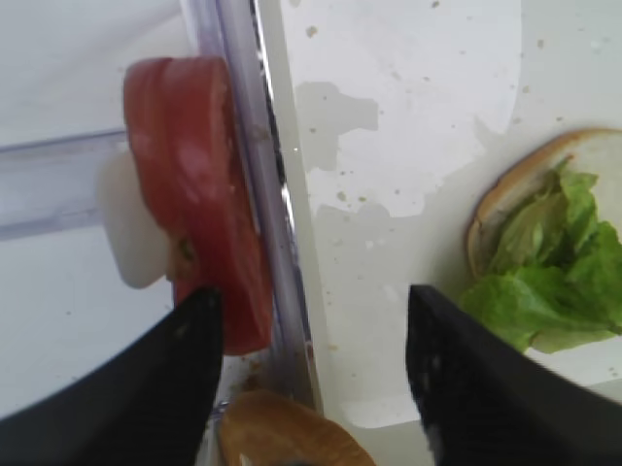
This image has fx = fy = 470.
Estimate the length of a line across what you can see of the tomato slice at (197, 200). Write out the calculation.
Physical size ≈ 8.5 cm
Edge pixels: (168, 58), (230, 354)
Size in pixels = √((230 − 168)² + (354 − 58)²) = 302 px
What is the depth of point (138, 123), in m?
0.115
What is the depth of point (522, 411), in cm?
6.5
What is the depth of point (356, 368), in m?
0.227
